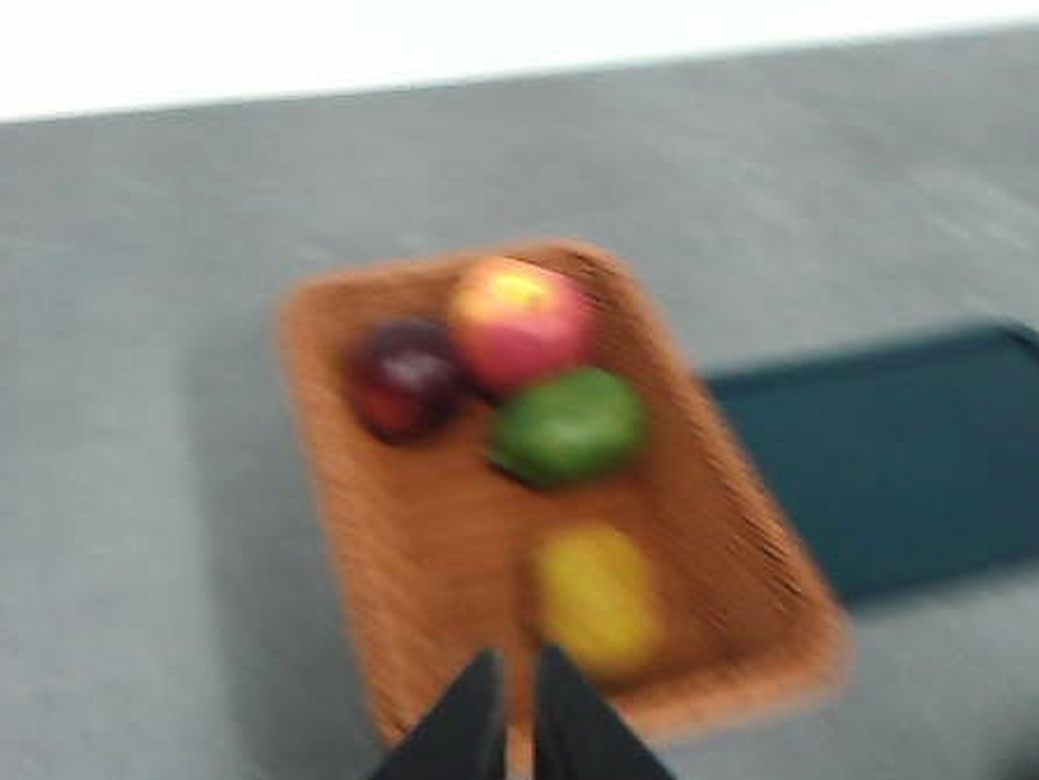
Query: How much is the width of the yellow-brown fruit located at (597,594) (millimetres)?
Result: About 53 millimetres.
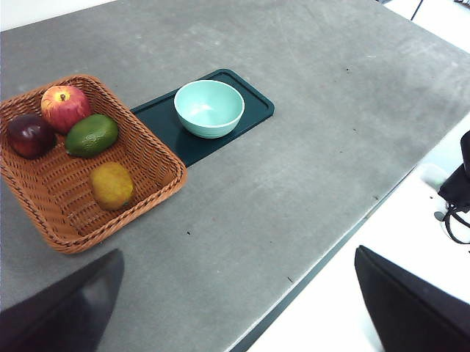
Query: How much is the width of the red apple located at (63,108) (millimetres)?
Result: About 70 millimetres.
